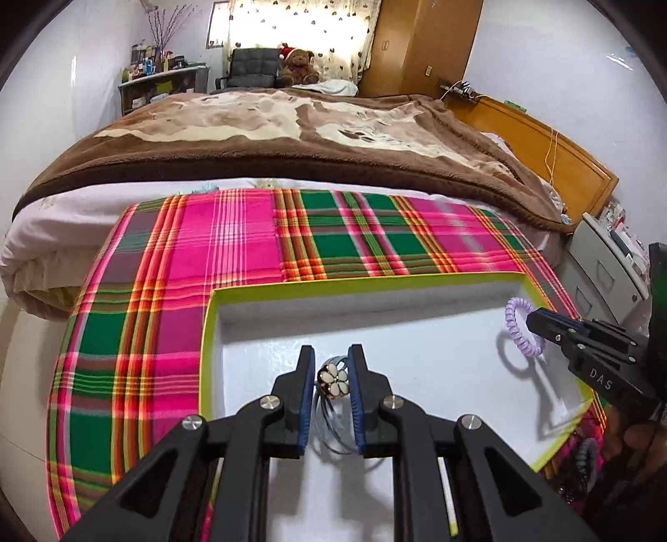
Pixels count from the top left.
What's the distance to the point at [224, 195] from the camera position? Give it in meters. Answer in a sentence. Along the camera's viewing axis, the point at [224, 195] is 0.248 m out.
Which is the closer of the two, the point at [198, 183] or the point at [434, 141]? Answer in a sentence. Looking at the point at [198, 183] and the point at [434, 141], the camera sits closer to the point at [198, 183].
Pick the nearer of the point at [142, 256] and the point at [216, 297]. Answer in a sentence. Out of the point at [142, 256] and the point at [216, 297], closest to the camera is the point at [216, 297].
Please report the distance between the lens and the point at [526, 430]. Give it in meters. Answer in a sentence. The camera is separated from the point at [526, 430] by 0.130 m.
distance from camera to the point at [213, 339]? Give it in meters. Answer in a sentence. The point at [213, 339] lies at roughly 0.126 m from the camera.
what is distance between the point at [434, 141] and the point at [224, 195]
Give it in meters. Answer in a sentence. The real-world distance between the point at [434, 141] and the point at [224, 195] is approximately 1.094 m.
